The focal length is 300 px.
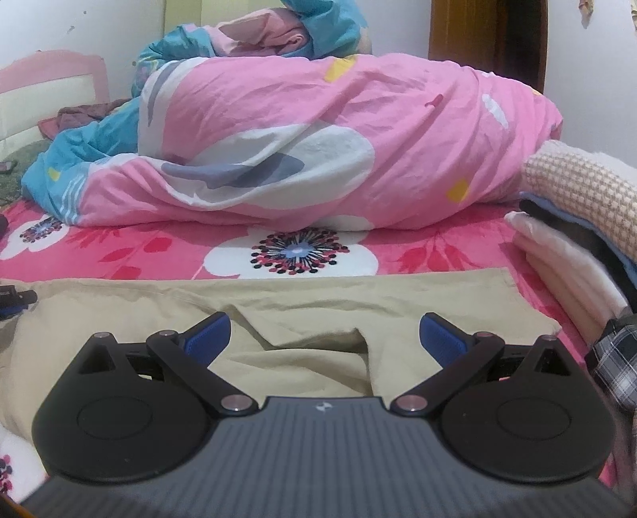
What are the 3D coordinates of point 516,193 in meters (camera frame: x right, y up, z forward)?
(0.457, 0.133, 0.593)

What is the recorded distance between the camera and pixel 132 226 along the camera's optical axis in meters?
0.488

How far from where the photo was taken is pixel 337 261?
1.415ft

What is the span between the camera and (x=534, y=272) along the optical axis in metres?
0.424

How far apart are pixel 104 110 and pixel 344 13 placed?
1.215 metres

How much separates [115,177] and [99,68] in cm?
135.6

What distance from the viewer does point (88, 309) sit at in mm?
280

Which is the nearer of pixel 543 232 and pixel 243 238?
pixel 543 232

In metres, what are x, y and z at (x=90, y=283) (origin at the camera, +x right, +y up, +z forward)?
(-0.317, -0.046, 0.310)

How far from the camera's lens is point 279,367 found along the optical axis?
0.249 m

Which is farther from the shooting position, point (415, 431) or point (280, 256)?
point (280, 256)

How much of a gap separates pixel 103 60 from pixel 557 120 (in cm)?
210.9

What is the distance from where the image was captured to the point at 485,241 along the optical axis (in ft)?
1.655

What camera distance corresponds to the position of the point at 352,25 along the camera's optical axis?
19.39 inches

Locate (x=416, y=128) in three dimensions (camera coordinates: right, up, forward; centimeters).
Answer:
(14.4, 18.9, 42.6)

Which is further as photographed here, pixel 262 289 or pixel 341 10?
pixel 341 10

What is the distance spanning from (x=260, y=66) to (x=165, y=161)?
231mm

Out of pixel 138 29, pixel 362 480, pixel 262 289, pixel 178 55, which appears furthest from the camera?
pixel 138 29

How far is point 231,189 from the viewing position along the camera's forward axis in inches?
16.18

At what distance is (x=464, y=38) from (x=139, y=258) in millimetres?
2520

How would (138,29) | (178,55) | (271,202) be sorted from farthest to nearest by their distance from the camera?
1. (138,29)
2. (178,55)
3. (271,202)

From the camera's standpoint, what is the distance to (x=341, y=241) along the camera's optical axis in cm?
47.6

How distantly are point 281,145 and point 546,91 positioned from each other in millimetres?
1983
